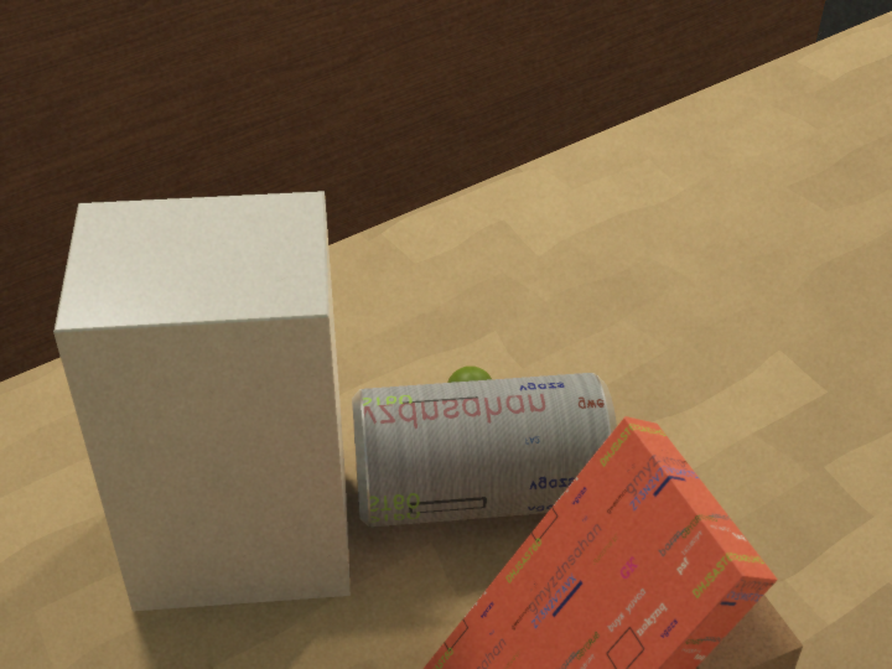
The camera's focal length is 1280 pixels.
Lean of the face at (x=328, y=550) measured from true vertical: 0°
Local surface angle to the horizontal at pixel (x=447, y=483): 68°
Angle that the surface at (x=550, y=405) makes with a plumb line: 82°
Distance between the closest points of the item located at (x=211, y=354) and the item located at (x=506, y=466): 6 millimetres
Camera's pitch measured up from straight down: 46°
